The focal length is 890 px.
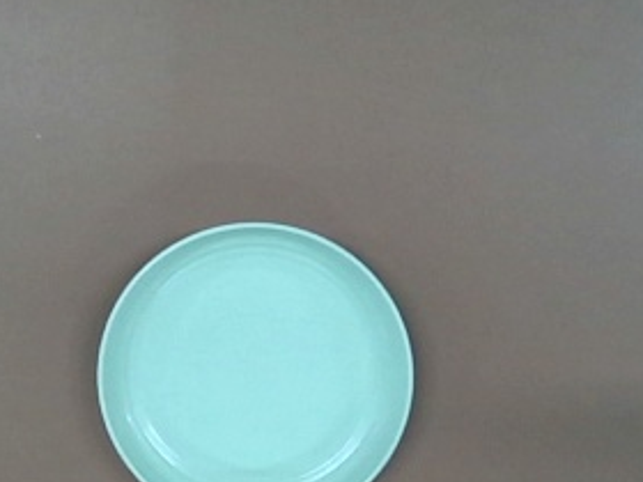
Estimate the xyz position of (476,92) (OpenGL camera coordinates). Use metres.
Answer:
(0.094, 0.090, -0.572)

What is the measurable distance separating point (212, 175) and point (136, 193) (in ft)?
0.163

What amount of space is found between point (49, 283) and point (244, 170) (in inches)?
5.74

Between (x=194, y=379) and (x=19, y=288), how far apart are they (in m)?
0.129

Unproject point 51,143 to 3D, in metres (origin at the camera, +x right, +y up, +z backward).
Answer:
(-0.171, 0.061, -0.561)

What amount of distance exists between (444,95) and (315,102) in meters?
0.079

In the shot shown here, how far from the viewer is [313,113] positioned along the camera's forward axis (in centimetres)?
56.8

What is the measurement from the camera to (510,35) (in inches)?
22.47

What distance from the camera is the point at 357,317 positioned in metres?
0.567

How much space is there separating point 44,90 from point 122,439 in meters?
0.226

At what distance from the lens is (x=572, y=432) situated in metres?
0.588

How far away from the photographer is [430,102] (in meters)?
0.571

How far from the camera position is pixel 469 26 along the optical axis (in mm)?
569

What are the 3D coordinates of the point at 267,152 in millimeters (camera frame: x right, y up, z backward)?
(-35, 54, -568)

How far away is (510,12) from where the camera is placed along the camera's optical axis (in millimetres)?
570

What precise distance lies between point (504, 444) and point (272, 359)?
0.537ft

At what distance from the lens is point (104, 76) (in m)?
0.560

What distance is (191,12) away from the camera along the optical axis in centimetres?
56.0
